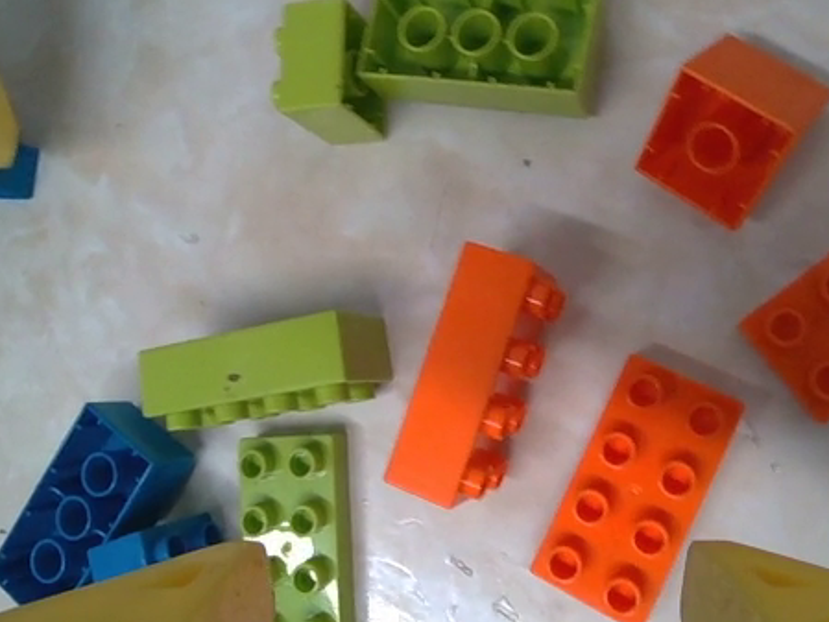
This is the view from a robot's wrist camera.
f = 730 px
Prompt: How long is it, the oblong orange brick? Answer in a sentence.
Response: Measured along its longest side, the oblong orange brick is about 2.5 in.

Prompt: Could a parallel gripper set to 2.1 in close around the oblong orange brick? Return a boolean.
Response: True

